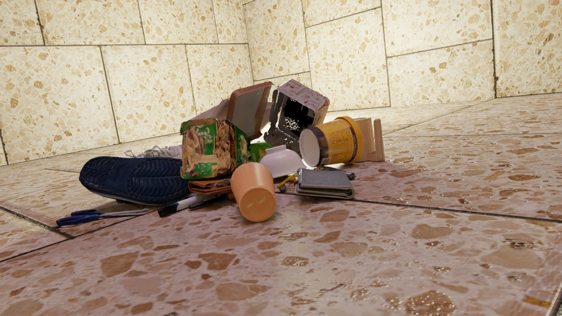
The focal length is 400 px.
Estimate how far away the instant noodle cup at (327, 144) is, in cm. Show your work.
Edge pixels: (298, 141), (363, 141)
Real span parallel to the image plane ≈ 15.4 cm
Apparent span = 363 - 298 = 65 px
Distance = focal length × real span / apparent span = 400 × 15.4 / 65 = 94.8 cm
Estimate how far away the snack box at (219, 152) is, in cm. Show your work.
Edge pixels: (182, 148), (249, 148)
Real span parallel to the image plane ≈ 13.8 cm
Apparent span = 249 - 182 = 67 px
Distance = focal length × real span / apparent span = 400 × 13.8 / 67 = 82.4 cm
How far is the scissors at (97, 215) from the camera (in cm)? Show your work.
Edge pixels: (56, 223), (150, 209)
Real span parallel to the image plane ≈ 18.4 cm
Apparent span = √((150 - 56)² + (223 - 209)²) = 95 px
Distance = focal length × real span / apparent span = 400 × 18.4 / 95 = 77.5 cm
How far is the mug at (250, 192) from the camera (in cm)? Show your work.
Edge pixels: (253, 162), (253, 222)
Real span parallel to the image plane ≈ 10.1 cm
Apparent span = 222 - 162 = 60 px
Distance = focal length × real span / apparent span = 400 × 10.1 / 60 = 67.3 cm
